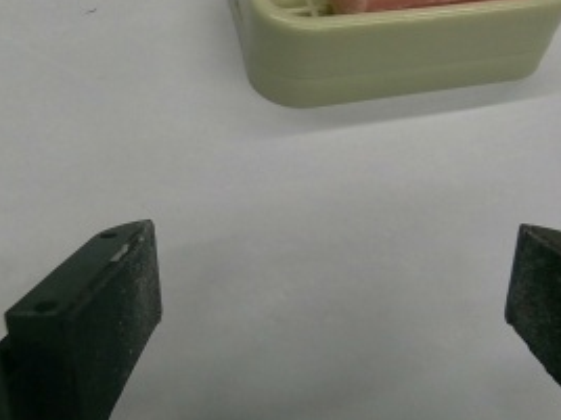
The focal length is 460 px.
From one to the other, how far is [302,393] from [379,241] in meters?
0.052

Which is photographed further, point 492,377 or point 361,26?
point 361,26

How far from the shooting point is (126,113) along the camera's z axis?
16.7cm

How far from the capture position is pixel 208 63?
0.181 m

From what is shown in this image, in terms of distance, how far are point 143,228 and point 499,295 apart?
10.6 cm

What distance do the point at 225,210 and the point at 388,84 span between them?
0.255ft

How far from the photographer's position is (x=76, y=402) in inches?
2.52

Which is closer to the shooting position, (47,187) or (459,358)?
(459,358)

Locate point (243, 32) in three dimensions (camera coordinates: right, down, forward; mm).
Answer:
(-14, -67, 173)

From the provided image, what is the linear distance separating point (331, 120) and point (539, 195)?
77 millimetres

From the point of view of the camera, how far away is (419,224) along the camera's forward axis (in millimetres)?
147

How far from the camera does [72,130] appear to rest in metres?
0.162

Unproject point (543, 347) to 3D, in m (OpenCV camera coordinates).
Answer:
(0.048, 0.025, 0.081)

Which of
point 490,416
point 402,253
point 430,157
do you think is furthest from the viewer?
point 430,157

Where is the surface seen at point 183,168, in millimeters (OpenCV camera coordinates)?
(-33, -14, 155)

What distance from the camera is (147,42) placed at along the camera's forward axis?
7.36 inches

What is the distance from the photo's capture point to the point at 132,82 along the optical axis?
17.5 cm

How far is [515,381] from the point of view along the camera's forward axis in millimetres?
122

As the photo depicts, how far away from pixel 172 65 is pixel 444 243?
4.80 inches

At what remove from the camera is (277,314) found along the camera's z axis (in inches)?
5.10

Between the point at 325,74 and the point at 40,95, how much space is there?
0.345 ft

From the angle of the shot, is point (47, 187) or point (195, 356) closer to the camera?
point (195, 356)

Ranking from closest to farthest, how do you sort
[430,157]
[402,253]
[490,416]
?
[490,416]
[402,253]
[430,157]
